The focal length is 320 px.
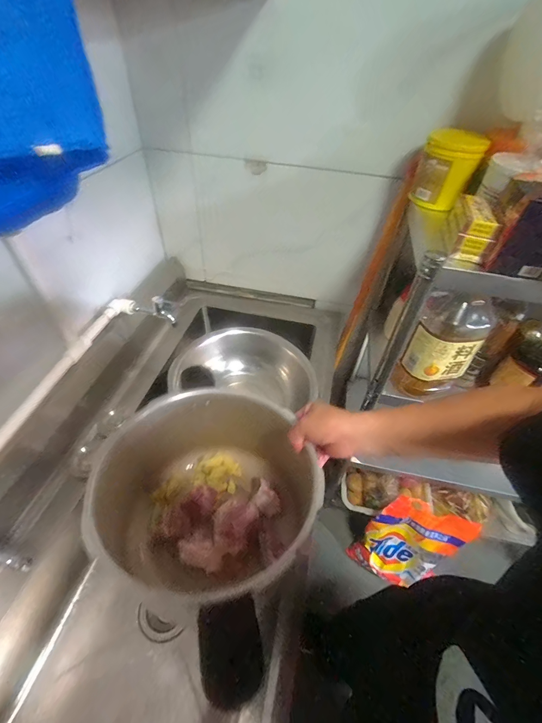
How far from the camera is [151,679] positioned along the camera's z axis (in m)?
0.61

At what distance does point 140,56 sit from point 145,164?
23.7cm

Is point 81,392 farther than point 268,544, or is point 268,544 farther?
point 81,392

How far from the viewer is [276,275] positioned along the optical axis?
111.7 cm

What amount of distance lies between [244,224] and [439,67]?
0.58 metres

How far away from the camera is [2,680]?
1.878ft

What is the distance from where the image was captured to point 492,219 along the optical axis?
1.715ft

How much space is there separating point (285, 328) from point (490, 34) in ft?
2.61

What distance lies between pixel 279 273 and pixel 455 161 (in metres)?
0.58

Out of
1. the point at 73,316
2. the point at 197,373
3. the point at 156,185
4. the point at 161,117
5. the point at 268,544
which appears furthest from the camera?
the point at 156,185

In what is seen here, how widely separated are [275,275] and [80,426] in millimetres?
746

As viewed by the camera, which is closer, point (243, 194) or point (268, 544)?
point (268, 544)

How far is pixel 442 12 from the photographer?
0.58 metres

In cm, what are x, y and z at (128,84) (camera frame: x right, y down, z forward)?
(-35.1, -68.3, 79.3)

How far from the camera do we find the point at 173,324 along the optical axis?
0.87 meters

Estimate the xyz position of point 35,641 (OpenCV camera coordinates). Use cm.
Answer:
(-46.3, 54.8, 63.0)

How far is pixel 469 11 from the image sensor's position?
52.1 centimetres

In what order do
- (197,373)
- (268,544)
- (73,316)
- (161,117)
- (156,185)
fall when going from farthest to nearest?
(156,185) > (161,117) > (73,316) > (197,373) > (268,544)

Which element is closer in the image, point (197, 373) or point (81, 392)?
point (197, 373)

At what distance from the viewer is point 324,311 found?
3.685ft

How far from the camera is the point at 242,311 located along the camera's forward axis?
1147mm

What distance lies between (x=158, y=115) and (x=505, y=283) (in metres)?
0.91

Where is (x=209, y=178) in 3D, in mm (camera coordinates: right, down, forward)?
(-177, -526, 923)
